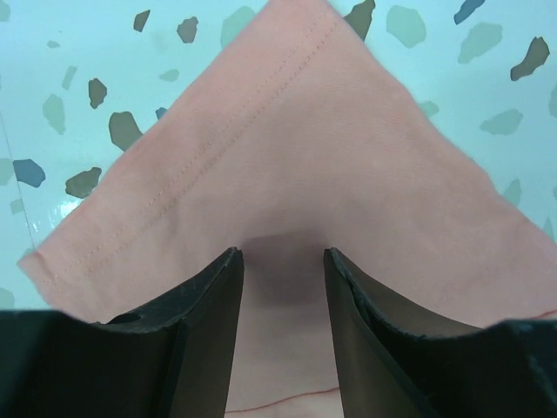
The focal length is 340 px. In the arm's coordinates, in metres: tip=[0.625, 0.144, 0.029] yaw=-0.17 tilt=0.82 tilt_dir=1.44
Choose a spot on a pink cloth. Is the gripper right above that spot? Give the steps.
Pink cloth: pixel (294, 151)
Going straight down, the gripper lands at: (283, 252)
Error right in the picture ≈ 0.006 m
Error up in the picture ≈ 0.045 m
Picture right, in the arm's axes = (cos(yaw), sin(yaw)) = (cos(-0.17), sin(-0.17)) = (0.986, -0.169)
Picture up, in the arm's axes = (-sin(yaw), cos(yaw)) = (0.169, 0.986)
Move = error right × picture right + error up × picture up = 0.006 × (0.986, -0.169) + 0.045 × (0.169, 0.986) = (0.014, 0.043) m
Goal = tip + move = (0.625, 0.144) + (0.014, 0.043) = (0.639, 0.187) m
Distance to move = √(0.014² + 0.043²) = 0.045 m
Lined up (within 0.02 m)? 0.045 ≥ 0.02, so no
